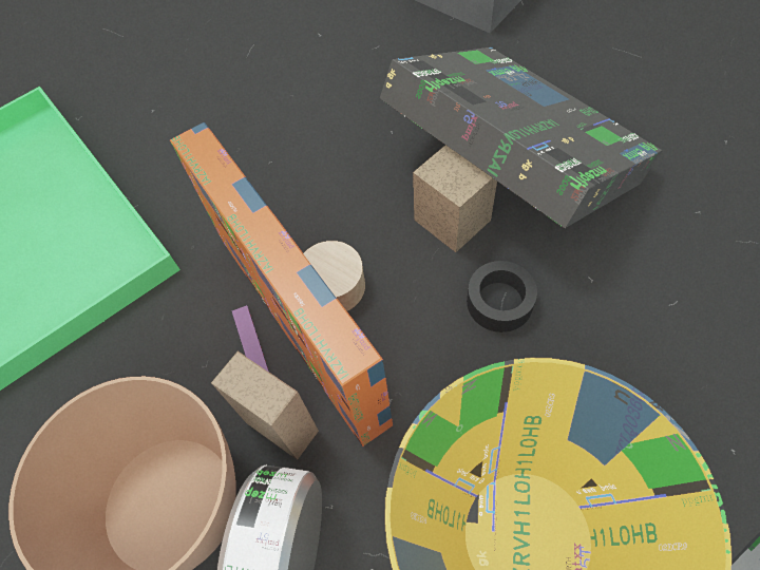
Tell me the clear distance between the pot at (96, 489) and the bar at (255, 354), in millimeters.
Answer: 48 mm
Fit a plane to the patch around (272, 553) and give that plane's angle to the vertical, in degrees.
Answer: 82°
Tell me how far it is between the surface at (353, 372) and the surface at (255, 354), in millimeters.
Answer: 153 mm
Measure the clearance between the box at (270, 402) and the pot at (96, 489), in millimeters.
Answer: 10 mm
